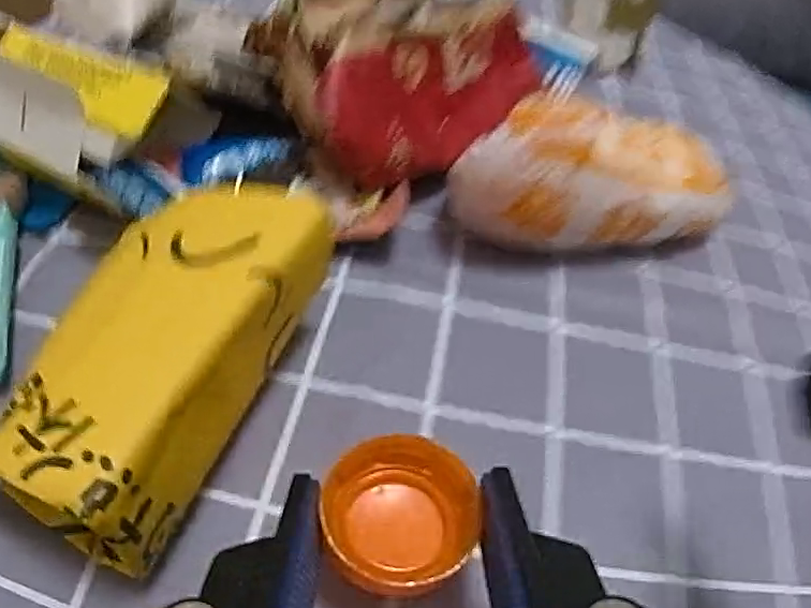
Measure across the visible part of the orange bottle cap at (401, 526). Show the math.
True size ~ 3.0 cm
Edges: (401, 433), (401, 597)
Size in pixels = 597 - 433 = 164 px
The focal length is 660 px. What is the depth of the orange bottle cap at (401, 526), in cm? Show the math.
Distance = focal length * true size / size in pixels = 660 * 3.0 / 164 = 12.1 cm
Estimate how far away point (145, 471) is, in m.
0.11
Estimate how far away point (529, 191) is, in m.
0.18
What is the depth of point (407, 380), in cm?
17.5
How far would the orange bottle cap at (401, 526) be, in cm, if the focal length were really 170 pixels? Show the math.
Distance = focal length * true size / size in pixels = 170 * 3.0 / 164 = 3.1 cm
